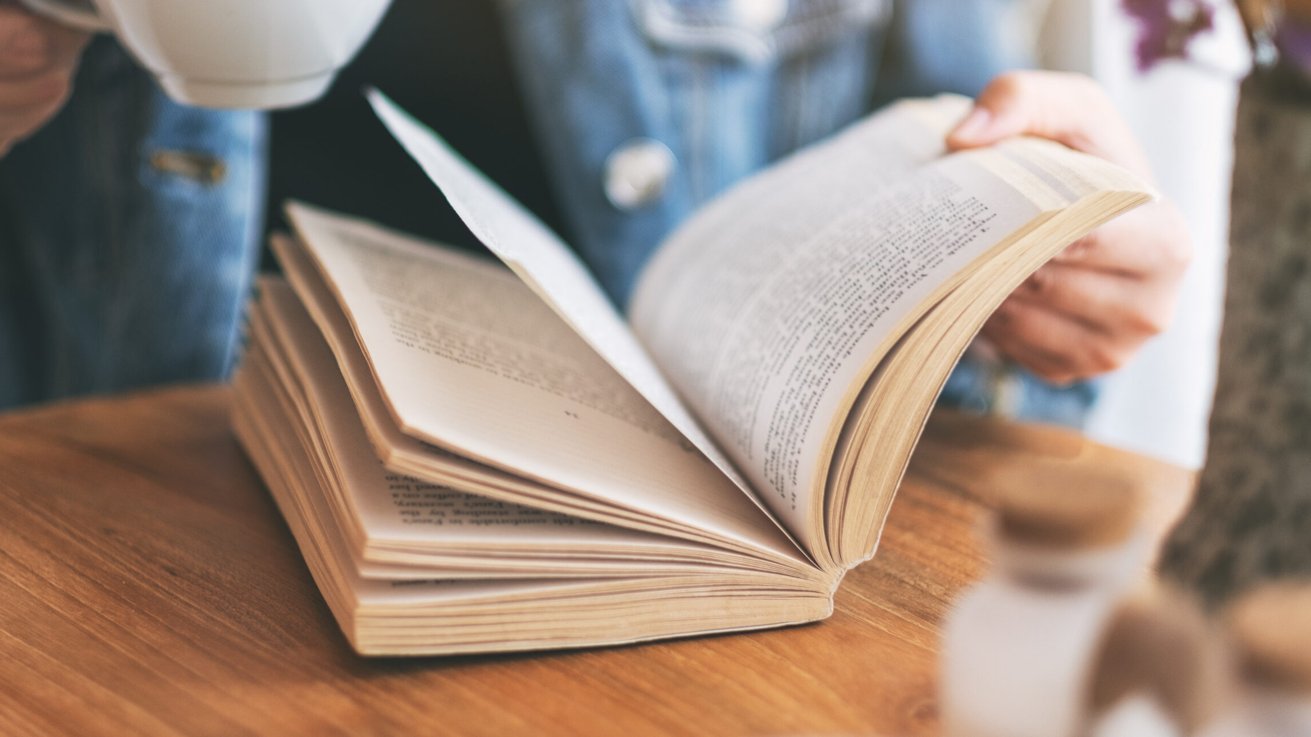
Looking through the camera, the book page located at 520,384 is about 42 cm away.
